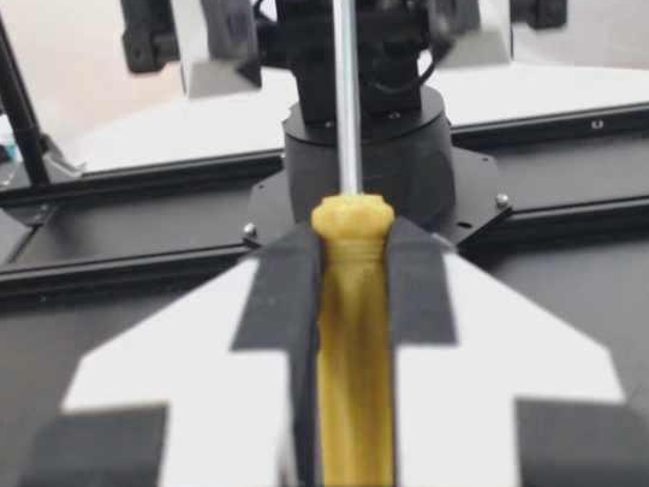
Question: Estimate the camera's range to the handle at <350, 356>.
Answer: 121 mm

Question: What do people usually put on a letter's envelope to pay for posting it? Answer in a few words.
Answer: A postage stamp

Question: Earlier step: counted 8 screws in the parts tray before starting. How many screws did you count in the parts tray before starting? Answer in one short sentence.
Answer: I counted 8 screws in the parts tray.

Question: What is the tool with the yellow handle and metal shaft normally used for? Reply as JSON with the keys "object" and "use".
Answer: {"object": "screwdriver", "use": "turning screws to tighten or loosen them"}

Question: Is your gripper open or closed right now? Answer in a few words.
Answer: Closed around an object

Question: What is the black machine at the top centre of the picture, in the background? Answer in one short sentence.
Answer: It is another robot arm mounted on a round black base.

